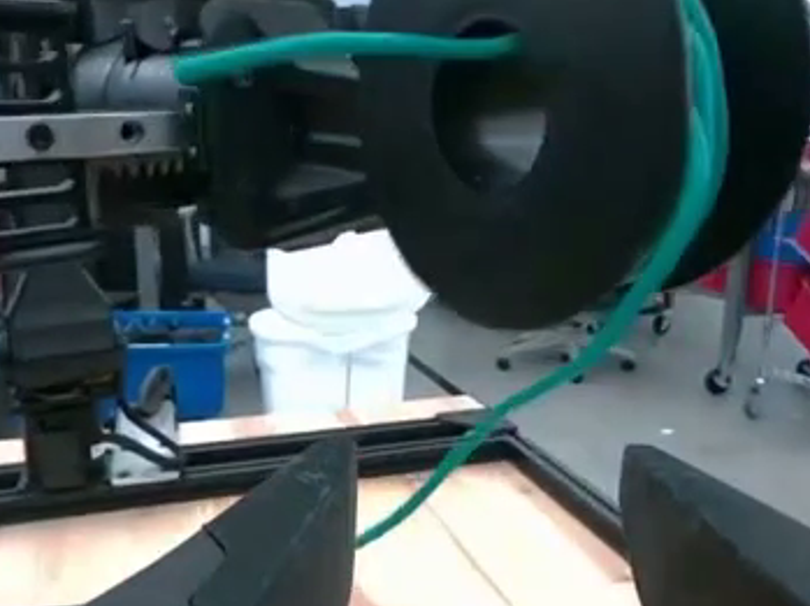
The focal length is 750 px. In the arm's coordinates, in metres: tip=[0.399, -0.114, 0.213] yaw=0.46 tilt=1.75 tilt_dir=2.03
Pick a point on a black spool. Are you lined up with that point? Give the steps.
Black spool: at (592, 94)
Spot straight below the gripper: below the picture
Offset right in the picture ~ 0.012 m
Offset up in the picture ~ 0.000 m
Picture right, in the arm's axes = (cos(yaw), sin(yaw)) = (cos(0.46), sin(0.46)) = (0.896, 0.444)
Picture up, in the arm's axes = (-sin(yaw), cos(yaw)) = (-0.444, 0.896)
Move = offset right * picture right + offset up * picture up = 0.012 * (0.896, 0.444) + 0.000 * (-0.444, 0.896) = (0.011, 0.005) m
Goal = tip + move = (0.399, -0.114) + (0.011, 0.005) = (0.410, -0.109) m
Distance to move = sqrt(0.011**2 + 0.005**2) = 0.012 m
Lined up (within 0.02 m)? 0.012 < 0.02, so yes
